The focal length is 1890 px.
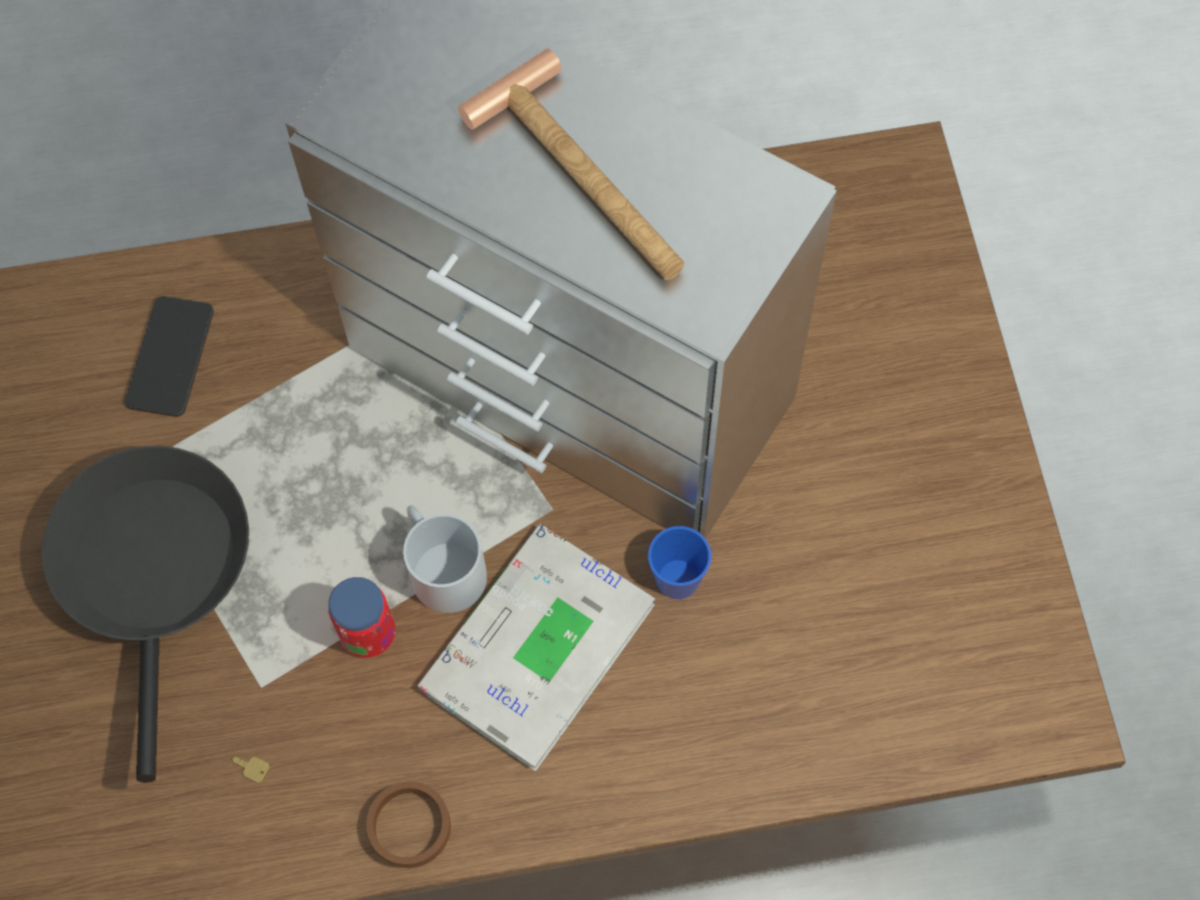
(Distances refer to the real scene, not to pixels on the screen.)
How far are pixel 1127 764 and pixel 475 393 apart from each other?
1.285 m

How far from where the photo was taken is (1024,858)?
108.68 inches

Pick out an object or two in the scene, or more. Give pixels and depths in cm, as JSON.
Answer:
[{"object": "hammer", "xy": [568, 153], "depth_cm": 184.0}, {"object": "book", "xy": [537, 646], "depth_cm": 215.1}]

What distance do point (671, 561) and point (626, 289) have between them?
49.5cm

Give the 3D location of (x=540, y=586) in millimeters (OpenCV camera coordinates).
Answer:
(-69, 158, 2179)

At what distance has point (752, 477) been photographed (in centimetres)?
225.4

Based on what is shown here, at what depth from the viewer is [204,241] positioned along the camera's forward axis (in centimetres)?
238.9

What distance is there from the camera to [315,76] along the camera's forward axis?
3.309 metres

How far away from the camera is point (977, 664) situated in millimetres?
2160

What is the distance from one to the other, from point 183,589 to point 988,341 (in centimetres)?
101.5

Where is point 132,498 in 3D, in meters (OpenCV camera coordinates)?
(-0.557, 0.058, 2.248)

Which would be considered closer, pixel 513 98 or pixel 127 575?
pixel 513 98

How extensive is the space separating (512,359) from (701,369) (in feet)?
1.075

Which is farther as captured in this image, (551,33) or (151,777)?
(551,33)

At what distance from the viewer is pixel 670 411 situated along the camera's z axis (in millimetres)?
1919

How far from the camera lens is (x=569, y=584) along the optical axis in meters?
2.179

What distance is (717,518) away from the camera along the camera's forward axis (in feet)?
7.303

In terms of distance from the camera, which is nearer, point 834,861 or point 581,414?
point 581,414
